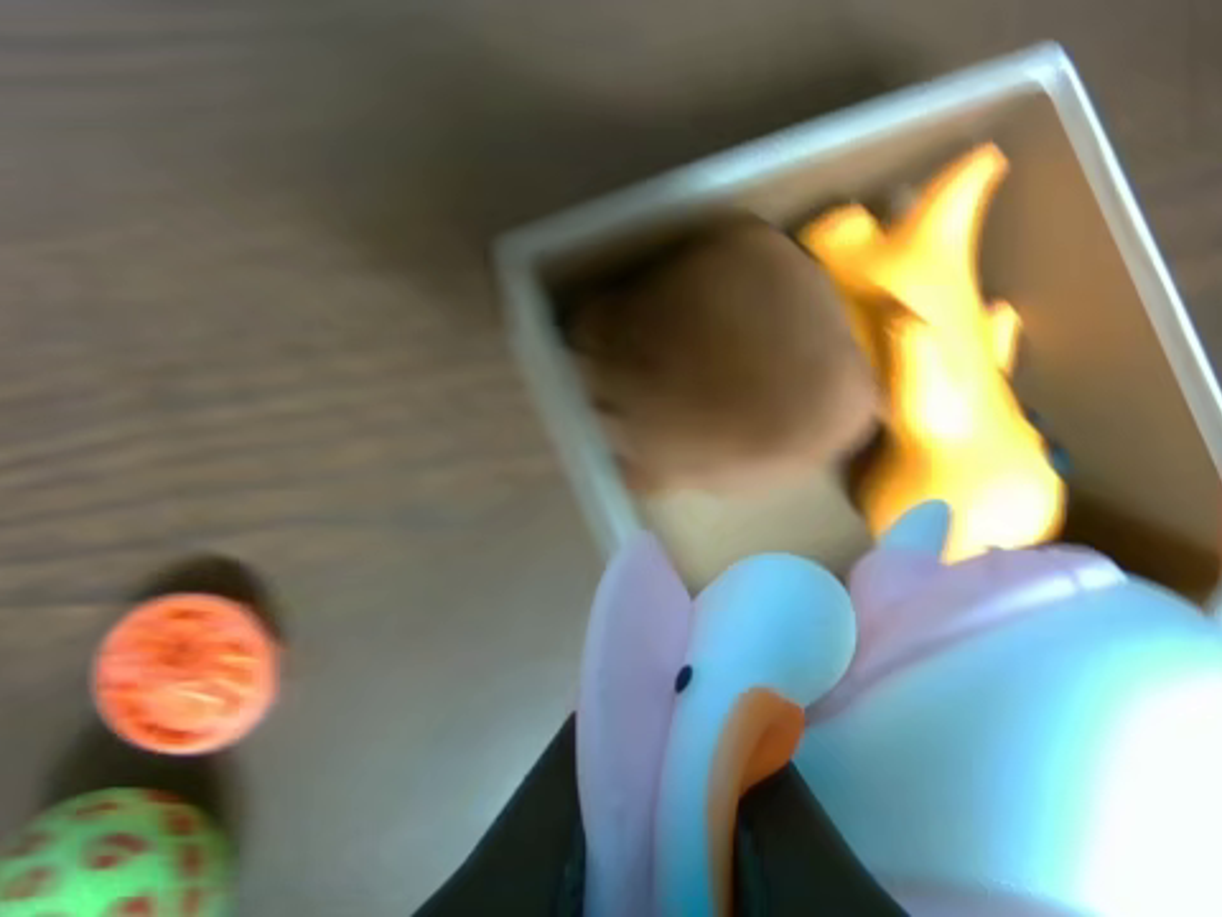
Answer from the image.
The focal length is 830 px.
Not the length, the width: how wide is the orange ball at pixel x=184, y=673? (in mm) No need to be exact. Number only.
57
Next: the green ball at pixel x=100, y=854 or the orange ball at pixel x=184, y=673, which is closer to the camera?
green ball
